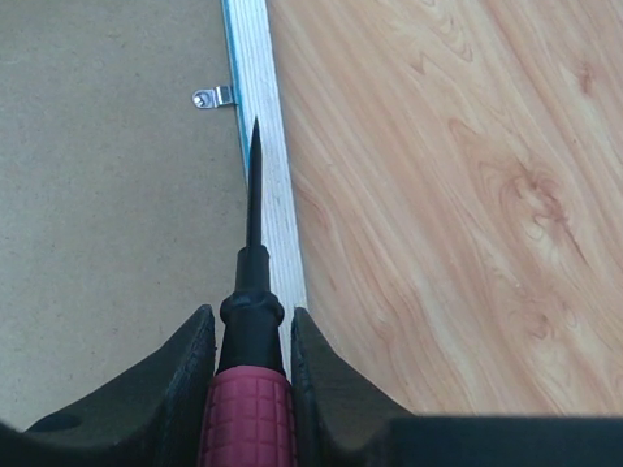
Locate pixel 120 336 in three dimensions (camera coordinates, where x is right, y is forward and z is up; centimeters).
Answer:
(-7.0, 20.0, -3.8)

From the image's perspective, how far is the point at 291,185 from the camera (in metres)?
0.236

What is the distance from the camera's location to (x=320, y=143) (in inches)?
9.54

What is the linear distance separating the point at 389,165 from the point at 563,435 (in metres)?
0.223

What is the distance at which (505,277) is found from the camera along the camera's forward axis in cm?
26.4

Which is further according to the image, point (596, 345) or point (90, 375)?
point (596, 345)

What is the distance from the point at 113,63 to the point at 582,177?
22.4cm

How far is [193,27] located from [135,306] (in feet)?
0.369

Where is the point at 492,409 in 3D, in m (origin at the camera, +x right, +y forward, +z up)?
(0.081, 0.255, -0.079)

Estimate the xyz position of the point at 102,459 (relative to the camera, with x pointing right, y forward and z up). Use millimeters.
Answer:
(-21, 54, -23)

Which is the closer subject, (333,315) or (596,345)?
(333,315)

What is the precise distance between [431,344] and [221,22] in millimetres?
163

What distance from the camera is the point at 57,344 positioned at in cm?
19.3

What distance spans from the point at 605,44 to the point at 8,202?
29.2cm

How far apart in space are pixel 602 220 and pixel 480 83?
92 millimetres

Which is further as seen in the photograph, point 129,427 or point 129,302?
point 129,302

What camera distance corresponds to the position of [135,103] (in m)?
0.212

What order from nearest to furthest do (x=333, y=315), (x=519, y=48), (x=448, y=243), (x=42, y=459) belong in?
(x=42, y=459)
(x=333, y=315)
(x=448, y=243)
(x=519, y=48)

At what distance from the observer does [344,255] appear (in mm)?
240

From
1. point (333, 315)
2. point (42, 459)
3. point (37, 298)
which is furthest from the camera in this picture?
point (333, 315)

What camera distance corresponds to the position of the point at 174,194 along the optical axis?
0.697 ft

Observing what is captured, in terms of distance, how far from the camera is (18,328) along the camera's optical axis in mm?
189

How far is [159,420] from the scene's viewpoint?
0.079 m
